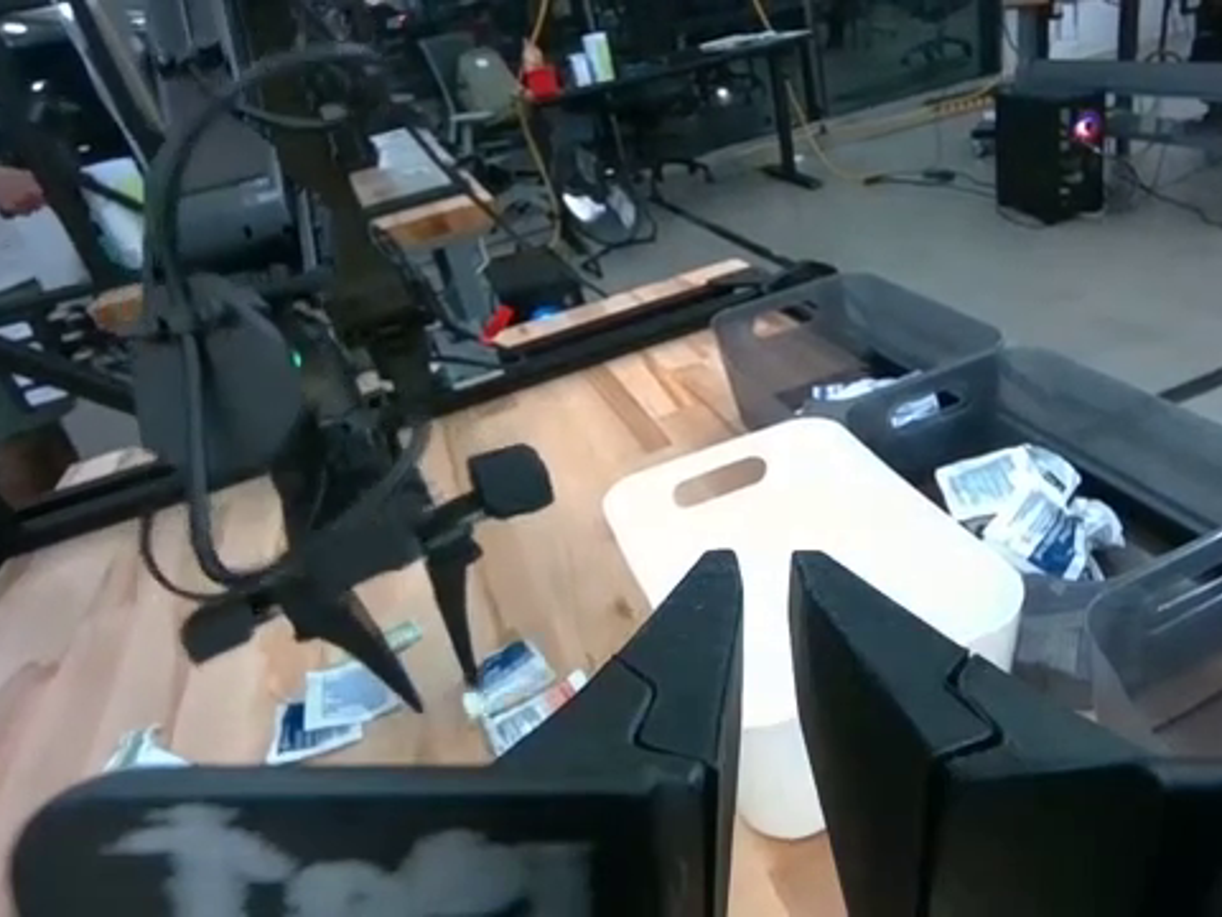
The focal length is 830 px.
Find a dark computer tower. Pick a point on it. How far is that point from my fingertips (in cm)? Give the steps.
Where the fingertips would meet: pixel (785, 598), depth ~ 10.9 cm
Dark computer tower: pixel (1050, 123), depth ~ 302.4 cm
Ahead = object depth - fingertip depth = 302.4 - 10.9 = 291.5 cm
Right of the fingertips ~ 126.3 cm
Down from the fingertips ~ -124.9 cm
Distance = sqrt(ahead**2 + right**2 + down**2) = sqrt(291.5**2 + 126.3**2 + (-124.9)**2) = 341.4 cm
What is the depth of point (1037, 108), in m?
3.060
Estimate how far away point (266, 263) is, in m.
0.358
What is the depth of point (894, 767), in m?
0.068
